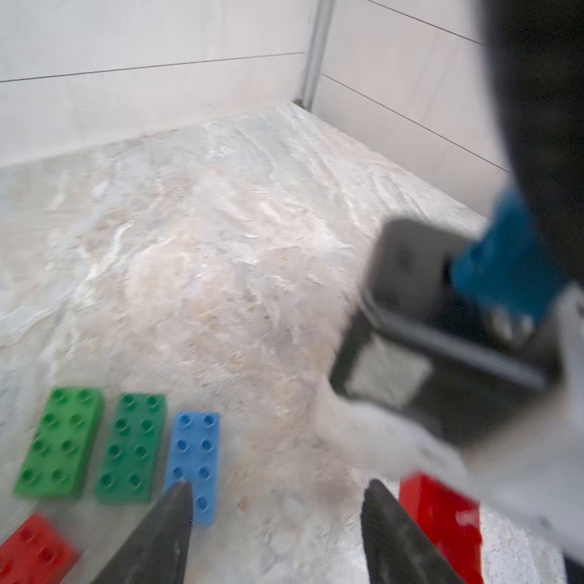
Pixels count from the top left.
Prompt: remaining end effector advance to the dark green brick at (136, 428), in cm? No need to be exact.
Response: Still 9 cm.

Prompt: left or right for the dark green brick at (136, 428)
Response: My answer: left.

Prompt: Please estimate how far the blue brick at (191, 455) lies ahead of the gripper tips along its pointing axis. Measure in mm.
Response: 84 mm.

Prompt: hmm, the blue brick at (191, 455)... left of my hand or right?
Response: Going by the photo, left.

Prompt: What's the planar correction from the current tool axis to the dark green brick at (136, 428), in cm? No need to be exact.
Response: It's 9 cm to the left and 7 cm down.

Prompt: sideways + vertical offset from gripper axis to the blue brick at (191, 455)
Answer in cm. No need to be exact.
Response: The sideways and vertical offset from the gripper's axis to the blue brick at (191, 455) is 5 cm to the left and 9 cm down.

